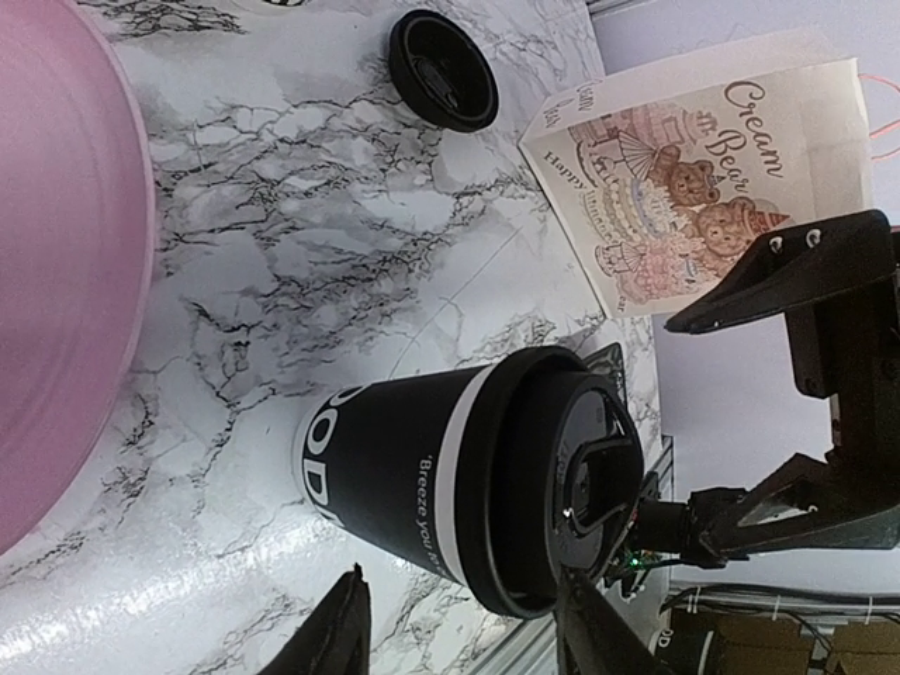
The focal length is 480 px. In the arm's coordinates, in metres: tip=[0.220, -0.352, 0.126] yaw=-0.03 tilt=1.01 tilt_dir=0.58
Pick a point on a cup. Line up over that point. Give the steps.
Cup: at (492, 474)
Where the gripper would land: (225, 500)
Offset right in the picture: about 0.024 m
Offset up in the picture: about 0.022 m
Picture right, in the arm's axes = (cos(yaw), sin(yaw)) = (cos(-0.03), sin(-0.03)) = (1.000, -0.030)
Picture up, in the arm's axes = (-sin(yaw), cos(yaw)) = (0.030, 1.000)
Move = offset right * picture right + offset up * picture up = 0.024 * (1.000, -0.030) + 0.022 * (0.030, 1.000) = (0.025, 0.021) m
Target = tip + move = (0.220, -0.352) + (0.025, 0.021) = (0.245, -0.331) m
Distance to move = sqrt(0.025^2 + 0.021^2) = 0.033 m
Lined up before moving (within 0.02 m)? 0.033 >= 0.02, so no
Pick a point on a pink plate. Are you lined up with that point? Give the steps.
Pink plate: at (76, 176)
Where the gripper would land: (225, 500)
Offset right in the picture: about -0.066 m
Offset up in the picture: about 0.115 m
Picture right, in the arm's axes = (cos(yaw), sin(yaw)) = (cos(-0.03), sin(-0.03)) = (1.000, -0.030)
Picture up, in the arm's axes = (-sin(yaw), cos(yaw)) = (0.030, 1.000)
Move = offset right * picture right + offset up * picture up = -0.066 * (1.000, -0.030) + 0.115 * (0.030, 1.000) = (-0.063, 0.117) m
Target = tip + move = (0.220, -0.352) + (-0.063, 0.117) = (0.157, -0.235) m
Distance to move = sqrt((-0.063)^2 + 0.117^2) = 0.133 m
Lined up (within 0.02 m)? 0.133 >= 0.02, so no
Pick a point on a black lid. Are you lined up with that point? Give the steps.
Black lid: at (442, 76)
Where the gripper would land: (225, 500)
Offset right in the picture: about 0.128 m
Offset up in the picture: about 0.246 m
Picture right, in the arm's axes = (cos(yaw), sin(yaw)) = (cos(-0.03), sin(-0.03)) = (1.000, -0.030)
Picture up, in the arm's axes = (-sin(yaw), cos(yaw)) = (0.030, 1.000)
Move = offset right * picture right + offset up * picture up = 0.128 * (1.000, -0.030) + 0.246 * (0.030, 1.000) = (0.135, 0.242) m
Target = tip + move = (0.220, -0.352) + (0.135, 0.242) = (0.355, -0.110) m
Distance to move = sqrt(0.135^2 + 0.242^2) = 0.277 m
Lined up (within 0.02 m)? 0.277 >= 0.02, so no
